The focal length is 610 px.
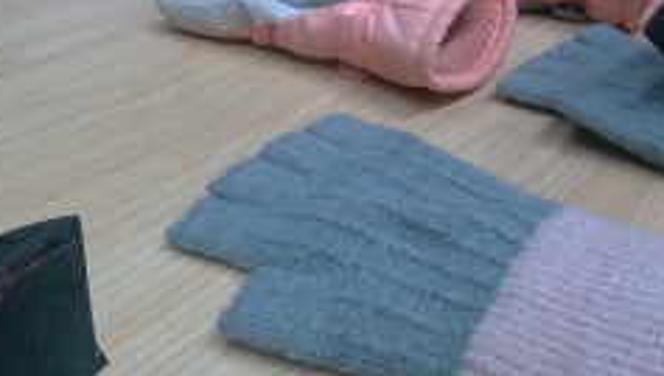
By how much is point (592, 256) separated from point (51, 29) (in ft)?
1.058

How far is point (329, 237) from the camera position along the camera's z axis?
187 mm

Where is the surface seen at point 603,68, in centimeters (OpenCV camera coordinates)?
(12.7, -5.5, 28.7)

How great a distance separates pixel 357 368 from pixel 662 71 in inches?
8.45

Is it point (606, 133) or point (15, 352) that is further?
point (606, 133)

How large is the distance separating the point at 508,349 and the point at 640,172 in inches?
5.13

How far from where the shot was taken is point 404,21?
0.270 metres

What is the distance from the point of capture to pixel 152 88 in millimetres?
295

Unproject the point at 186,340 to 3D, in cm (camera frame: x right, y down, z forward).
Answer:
(-4.0, 4.2, 16.6)

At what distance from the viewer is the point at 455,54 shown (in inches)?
11.17

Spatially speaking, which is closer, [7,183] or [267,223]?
[267,223]

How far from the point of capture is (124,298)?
179mm

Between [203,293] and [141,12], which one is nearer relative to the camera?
[203,293]

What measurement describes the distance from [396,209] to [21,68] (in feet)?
0.736

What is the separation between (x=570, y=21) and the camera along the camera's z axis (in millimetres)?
374

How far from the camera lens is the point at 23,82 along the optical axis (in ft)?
0.982

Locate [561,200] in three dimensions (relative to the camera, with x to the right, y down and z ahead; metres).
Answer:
(0.084, 0.005, 0.223)

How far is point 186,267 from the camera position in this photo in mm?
190

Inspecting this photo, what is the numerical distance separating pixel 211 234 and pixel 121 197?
0.047m

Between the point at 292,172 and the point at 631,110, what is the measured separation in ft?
0.475

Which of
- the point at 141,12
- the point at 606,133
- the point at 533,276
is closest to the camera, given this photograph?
the point at 533,276

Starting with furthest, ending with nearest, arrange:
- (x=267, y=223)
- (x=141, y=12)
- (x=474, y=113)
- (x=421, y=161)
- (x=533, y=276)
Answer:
(x=141, y=12)
(x=474, y=113)
(x=421, y=161)
(x=267, y=223)
(x=533, y=276)

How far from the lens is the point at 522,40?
1.148 feet
